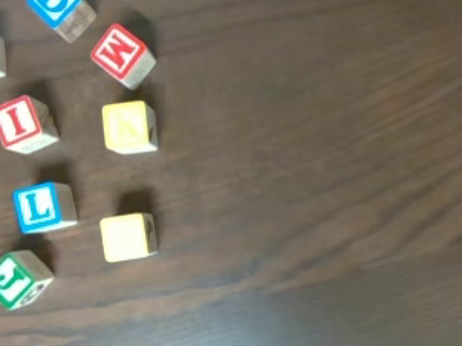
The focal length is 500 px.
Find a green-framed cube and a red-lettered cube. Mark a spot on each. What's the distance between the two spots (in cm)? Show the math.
Green-framed cube: at (20, 277), depth ≈ 35.1 cm
Red-lettered cube: at (20, 117), depth ≈ 34.9 cm
Difference in the image plane ≈ 11.3 cm
Depth difference = 35.1 - 34.9 = 0.2 cm
Distance = √(difference in the image plane² + depth difference²) = √(11.3² + 0.2²) = 11.3 cm
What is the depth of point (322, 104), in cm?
37.1
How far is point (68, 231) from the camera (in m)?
0.379
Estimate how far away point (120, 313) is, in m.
0.379
